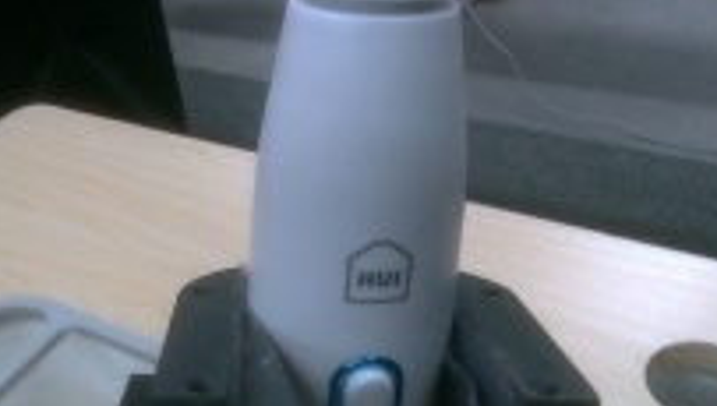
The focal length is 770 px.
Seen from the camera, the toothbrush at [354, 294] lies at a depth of 8.4 centimetres.
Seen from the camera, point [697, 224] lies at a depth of 144.2 centimetres.
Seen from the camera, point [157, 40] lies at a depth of 147.2 centimetres.
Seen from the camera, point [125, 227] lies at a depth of 48.4 centimetres.
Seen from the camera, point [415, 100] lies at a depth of 8.1 centimetres.
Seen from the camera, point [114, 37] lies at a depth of 145.9 centimetres.
